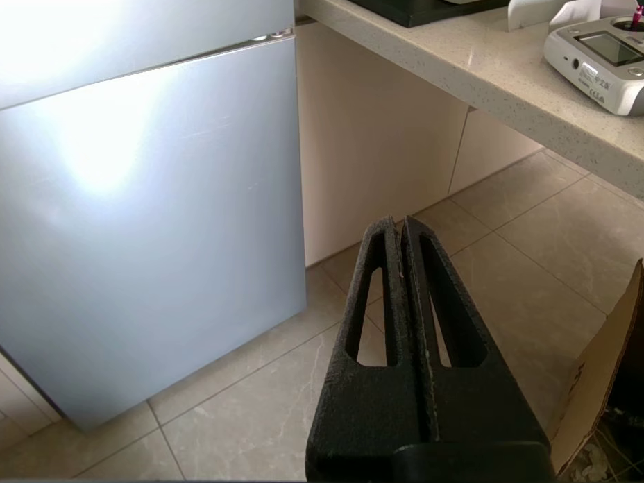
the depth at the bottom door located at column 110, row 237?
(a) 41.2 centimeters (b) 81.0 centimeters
(b) 81.0 centimeters
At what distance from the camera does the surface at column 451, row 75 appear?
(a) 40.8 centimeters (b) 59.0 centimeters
(b) 59.0 centimeters
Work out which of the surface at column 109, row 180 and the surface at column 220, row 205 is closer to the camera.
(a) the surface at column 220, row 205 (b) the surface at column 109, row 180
(b) the surface at column 109, row 180
